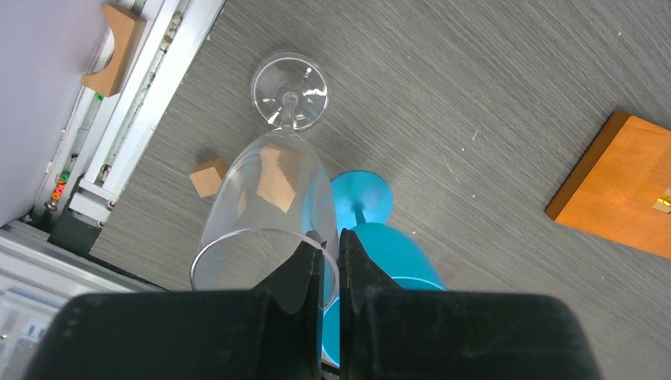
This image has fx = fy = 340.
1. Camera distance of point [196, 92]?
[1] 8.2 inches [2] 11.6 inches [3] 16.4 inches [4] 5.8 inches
[2] 11.6 inches
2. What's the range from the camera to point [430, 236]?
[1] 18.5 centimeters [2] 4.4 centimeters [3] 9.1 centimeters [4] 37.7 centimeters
[4] 37.7 centimeters
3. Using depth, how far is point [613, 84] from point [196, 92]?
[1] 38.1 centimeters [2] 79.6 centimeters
[1] 38.1 centimeters
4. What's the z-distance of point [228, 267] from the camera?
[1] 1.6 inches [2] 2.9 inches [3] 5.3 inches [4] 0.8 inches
[3] 5.3 inches
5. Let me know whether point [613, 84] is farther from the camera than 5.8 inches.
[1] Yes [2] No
[1] Yes
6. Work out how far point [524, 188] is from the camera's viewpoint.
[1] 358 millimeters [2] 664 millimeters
[1] 358 millimeters
